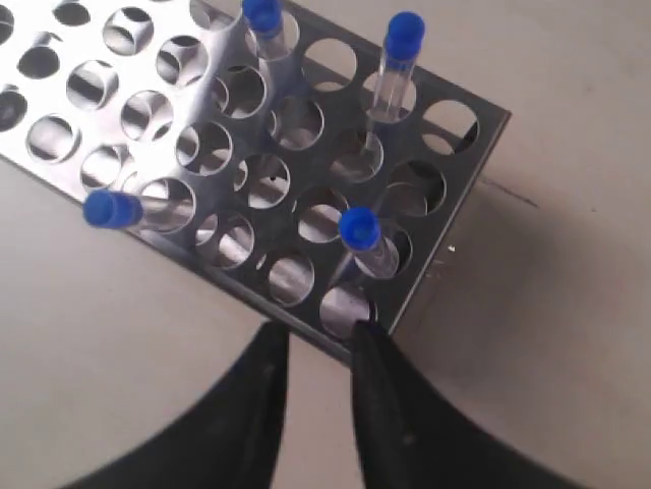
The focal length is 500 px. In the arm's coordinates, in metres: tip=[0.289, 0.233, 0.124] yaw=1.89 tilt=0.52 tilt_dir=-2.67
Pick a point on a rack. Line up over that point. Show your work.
Rack: pixel (455, 200)
Where the gripper would land: (333, 339)
Offset right in the image ≈ 0.044 m
Offset up in the image ≈ 0.050 m
Image right, in the arm's axes = (cos(yaw), sin(yaw)) = (cos(1.89), sin(1.89)) = (-0.314, 0.949)
Image up, in the arm's axes = (-sin(yaw), cos(yaw)) = (-0.949, -0.314)
Move = offset right * image right + offset up * image up = 0.044 * (-0.314, 0.949) + 0.050 * (-0.949, -0.314) = (-0.061, 0.026) m
Target = tip + move = (0.289, 0.233) + (-0.061, 0.026) = (0.228, 0.259) m
Length of the move = sqrt((-0.061)^2 + 0.026^2) = 0.066 m
Lined up before the move (within 0.02 m)? 0.066 >= 0.02, so no
